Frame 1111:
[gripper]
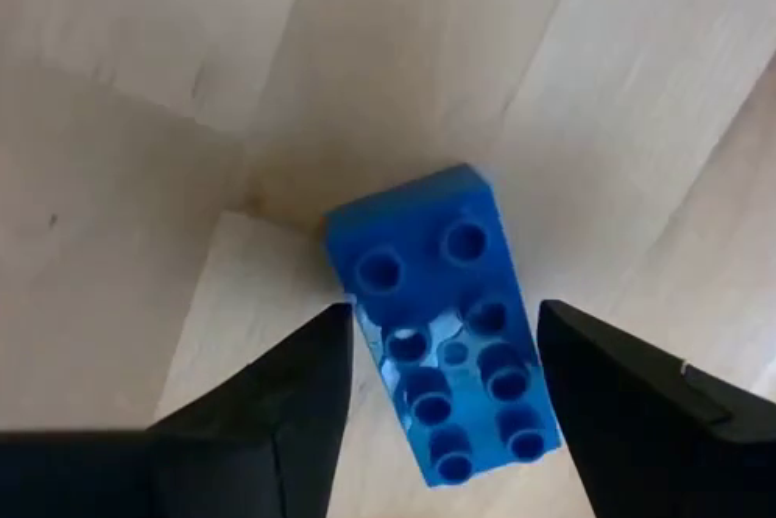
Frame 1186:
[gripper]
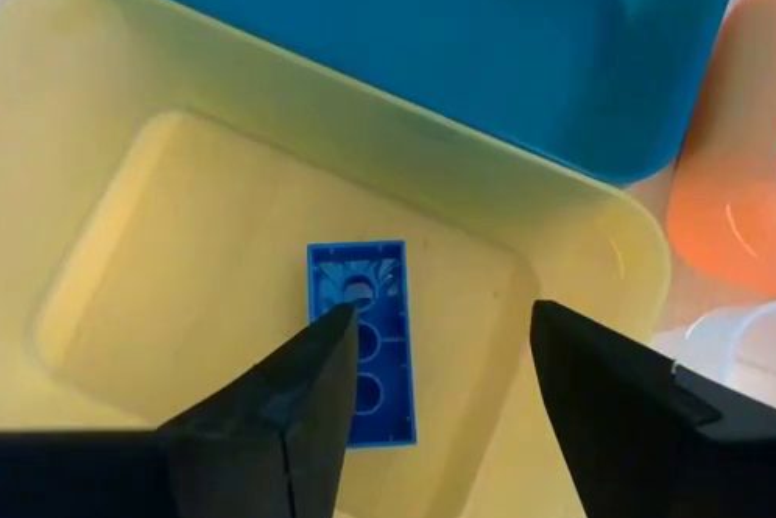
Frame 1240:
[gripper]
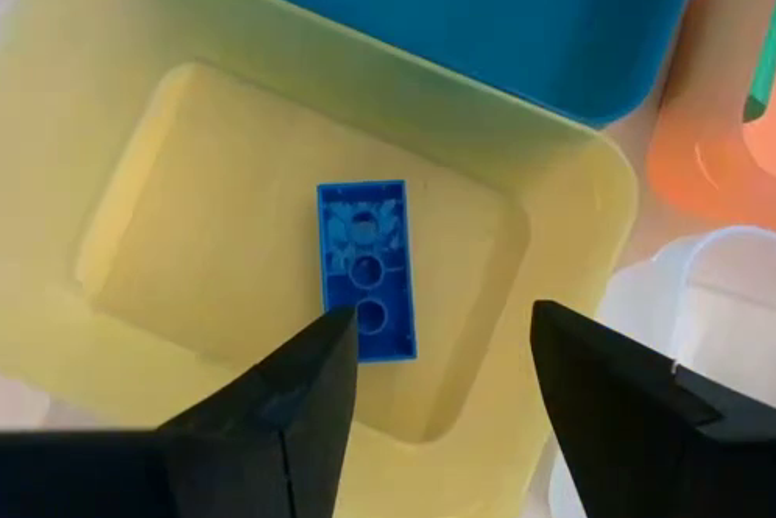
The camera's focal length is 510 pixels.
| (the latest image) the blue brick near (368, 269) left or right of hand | left |
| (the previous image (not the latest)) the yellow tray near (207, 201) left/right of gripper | left |
